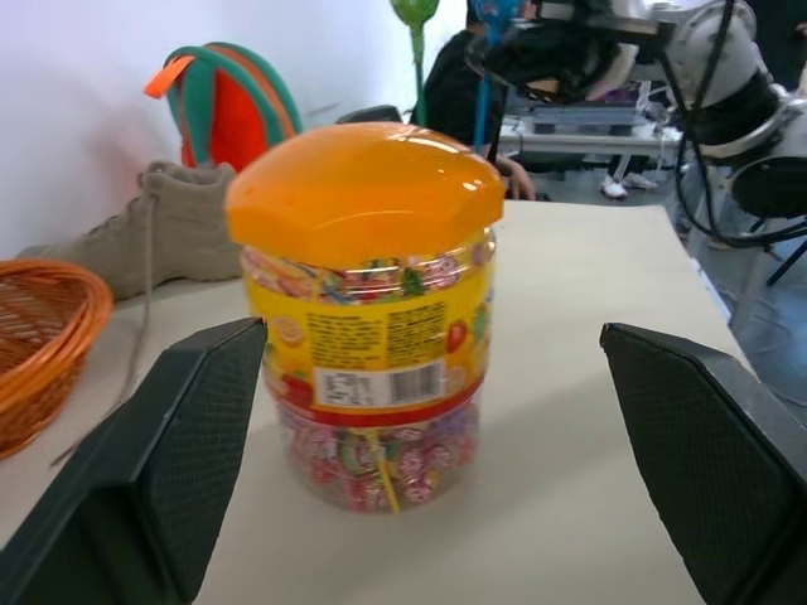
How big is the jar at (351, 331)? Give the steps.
Physical size ≈ 21.4 cm
Edges: (335, 501), (373, 123)
Size in pixels = sqrt((373 - 335)^2 + (501 - 123)^2) = 380 px
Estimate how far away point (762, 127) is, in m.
0.345
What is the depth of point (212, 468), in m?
0.073
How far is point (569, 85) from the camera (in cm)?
28.9
